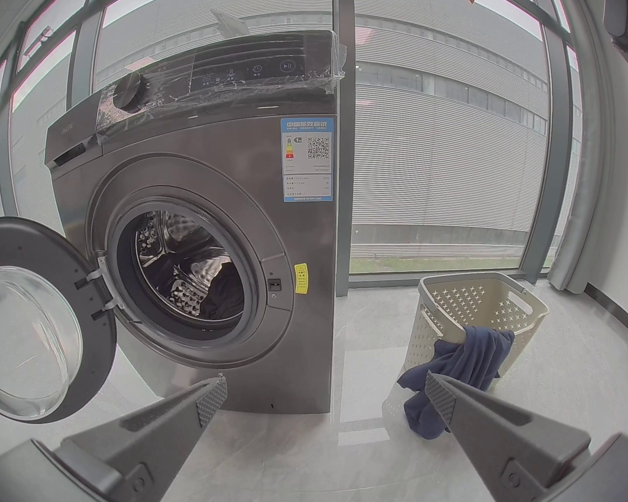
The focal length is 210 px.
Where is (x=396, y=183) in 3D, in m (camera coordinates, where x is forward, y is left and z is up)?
(1.054, -0.423, 0.358)

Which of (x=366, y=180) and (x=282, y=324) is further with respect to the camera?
(x=366, y=180)

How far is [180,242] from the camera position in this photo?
59.1 centimetres

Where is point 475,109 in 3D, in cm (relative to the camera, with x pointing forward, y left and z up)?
(88.5, -87.8, 81.0)

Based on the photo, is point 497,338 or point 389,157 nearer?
point 497,338

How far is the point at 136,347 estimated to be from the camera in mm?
427

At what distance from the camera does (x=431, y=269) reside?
125.4cm

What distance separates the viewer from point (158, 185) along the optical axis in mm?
291

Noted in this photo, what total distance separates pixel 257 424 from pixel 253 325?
0.39 m

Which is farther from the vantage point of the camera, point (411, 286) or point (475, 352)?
point (411, 286)

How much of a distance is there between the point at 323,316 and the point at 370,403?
0.43 m

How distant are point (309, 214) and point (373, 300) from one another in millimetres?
889

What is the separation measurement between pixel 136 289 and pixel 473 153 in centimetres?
156.6

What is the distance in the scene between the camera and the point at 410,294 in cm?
110.6

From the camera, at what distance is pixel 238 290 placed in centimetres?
52.8

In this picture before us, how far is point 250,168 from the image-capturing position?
0.906ft

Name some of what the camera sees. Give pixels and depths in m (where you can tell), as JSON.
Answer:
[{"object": "drum", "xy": [187, 273]}, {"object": "garment", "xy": [456, 364], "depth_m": 0.364}, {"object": "basket", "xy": [478, 307], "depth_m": 0.642}]

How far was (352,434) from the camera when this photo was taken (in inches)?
18.24
